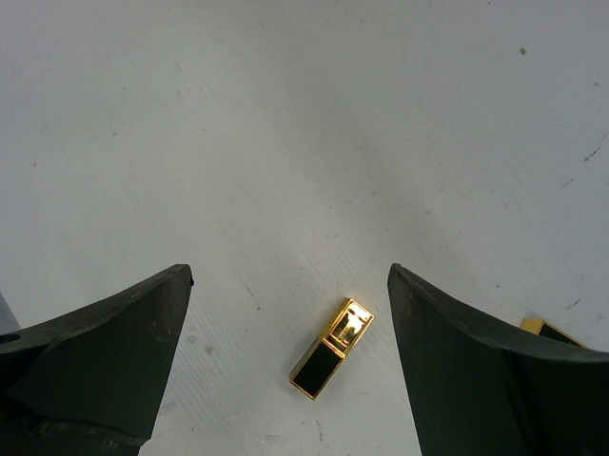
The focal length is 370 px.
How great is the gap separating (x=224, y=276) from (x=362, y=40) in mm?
239

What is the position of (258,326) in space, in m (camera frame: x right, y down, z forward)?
(-0.036, 0.071, 0.286)

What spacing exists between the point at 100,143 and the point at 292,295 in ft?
0.654

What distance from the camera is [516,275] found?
305mm

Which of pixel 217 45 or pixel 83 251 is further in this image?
pixel 217 45

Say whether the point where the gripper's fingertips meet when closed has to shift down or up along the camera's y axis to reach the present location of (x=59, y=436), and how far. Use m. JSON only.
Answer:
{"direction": "down", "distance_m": 0.024}

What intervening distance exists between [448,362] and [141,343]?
0.084m

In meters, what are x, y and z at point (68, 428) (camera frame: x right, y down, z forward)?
(-0.048, 0.040, 0.075)

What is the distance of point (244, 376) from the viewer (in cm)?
28.0

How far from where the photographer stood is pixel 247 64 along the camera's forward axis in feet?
1.049

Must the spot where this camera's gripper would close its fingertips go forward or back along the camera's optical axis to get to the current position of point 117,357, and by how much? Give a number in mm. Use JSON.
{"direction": "back", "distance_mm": 56}

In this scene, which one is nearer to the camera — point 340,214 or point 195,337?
point 195,337

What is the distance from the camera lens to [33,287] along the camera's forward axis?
28.1 cm

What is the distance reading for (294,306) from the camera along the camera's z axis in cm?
29.0

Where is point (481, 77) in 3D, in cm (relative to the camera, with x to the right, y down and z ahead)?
(15.8, -14.0, 33.1)

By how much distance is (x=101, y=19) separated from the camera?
1.044 feet

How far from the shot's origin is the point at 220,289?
0.949 feet

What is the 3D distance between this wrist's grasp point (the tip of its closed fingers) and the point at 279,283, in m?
0.145

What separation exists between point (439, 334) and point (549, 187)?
0.953ft

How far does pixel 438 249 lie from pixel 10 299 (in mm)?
335

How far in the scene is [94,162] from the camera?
29.9 cm

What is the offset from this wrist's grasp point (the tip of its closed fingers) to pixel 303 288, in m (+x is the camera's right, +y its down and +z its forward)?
(0.005, 0.026, 0.143)

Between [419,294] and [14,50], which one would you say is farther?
[14,50]

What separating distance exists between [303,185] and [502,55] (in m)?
0.222

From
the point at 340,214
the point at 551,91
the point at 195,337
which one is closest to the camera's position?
the point at 195,337

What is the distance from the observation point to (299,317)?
289 mm

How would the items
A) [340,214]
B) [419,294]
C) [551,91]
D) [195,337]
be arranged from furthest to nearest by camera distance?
[551,91], [340,214], [195,337], [419,294]
